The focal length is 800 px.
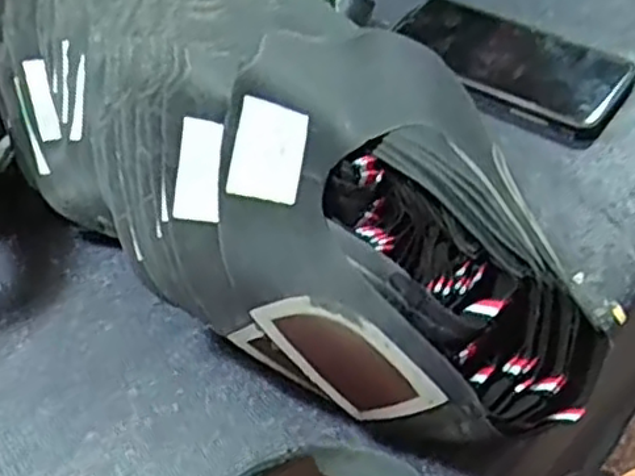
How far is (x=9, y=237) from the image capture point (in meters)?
0.477

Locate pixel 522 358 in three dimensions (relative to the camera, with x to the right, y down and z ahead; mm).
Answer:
(90, 53, 344)

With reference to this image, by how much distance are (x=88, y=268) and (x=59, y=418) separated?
95 millimetres

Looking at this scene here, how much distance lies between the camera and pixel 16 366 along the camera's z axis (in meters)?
0.421

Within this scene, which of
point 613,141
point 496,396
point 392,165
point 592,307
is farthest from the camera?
point 613,141

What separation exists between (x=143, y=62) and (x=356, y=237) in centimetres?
13.0

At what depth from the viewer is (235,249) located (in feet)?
1.168

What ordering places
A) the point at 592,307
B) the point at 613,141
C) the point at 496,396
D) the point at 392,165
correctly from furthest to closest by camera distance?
the point at 613,141, the point at 592,307, the point at 392,165, the point at 496,396

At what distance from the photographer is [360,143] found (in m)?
0.378

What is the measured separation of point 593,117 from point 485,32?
4.03 inches

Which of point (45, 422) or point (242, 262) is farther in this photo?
point (45, 422)

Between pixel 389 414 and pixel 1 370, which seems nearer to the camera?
pixel 389 414

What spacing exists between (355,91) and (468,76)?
0.176 meters

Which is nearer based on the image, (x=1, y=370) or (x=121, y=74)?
(x=121, y=74)

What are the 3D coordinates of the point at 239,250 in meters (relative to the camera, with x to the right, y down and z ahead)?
(-0.034, 0.006, 0.355)

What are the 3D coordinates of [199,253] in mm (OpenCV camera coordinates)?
(-52, 7, 359)

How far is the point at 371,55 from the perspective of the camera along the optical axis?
407 mm

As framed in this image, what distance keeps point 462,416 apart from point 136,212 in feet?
0.564

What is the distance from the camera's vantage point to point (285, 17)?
42.2 centimetres

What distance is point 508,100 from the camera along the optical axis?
511 millimetres

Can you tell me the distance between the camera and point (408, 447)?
0.372 m

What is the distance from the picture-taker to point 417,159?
0.375 metres
